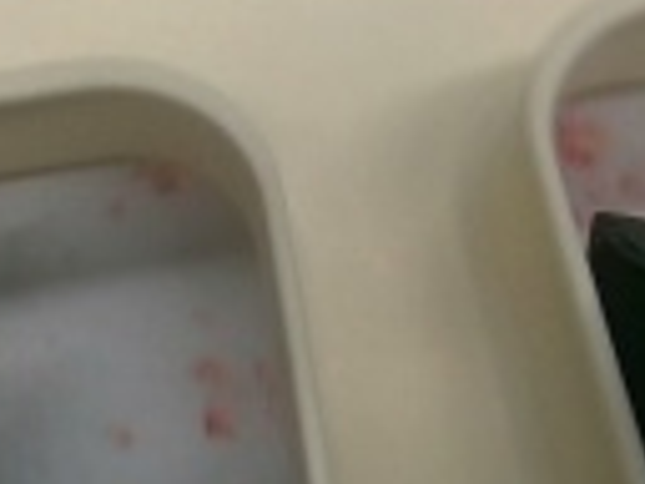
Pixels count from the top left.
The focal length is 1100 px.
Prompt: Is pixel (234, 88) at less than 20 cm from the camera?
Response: Yes.

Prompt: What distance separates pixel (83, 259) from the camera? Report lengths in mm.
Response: About 113 mm from the camera.

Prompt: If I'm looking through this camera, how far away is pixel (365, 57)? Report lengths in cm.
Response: About 11.3 cm from the camera.

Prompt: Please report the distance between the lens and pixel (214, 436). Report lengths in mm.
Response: Roughly 106 mm from the viewpoint.

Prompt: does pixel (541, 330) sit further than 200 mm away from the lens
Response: No.

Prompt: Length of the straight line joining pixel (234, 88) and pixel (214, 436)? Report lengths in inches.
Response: Somewhere around 1.4 in.

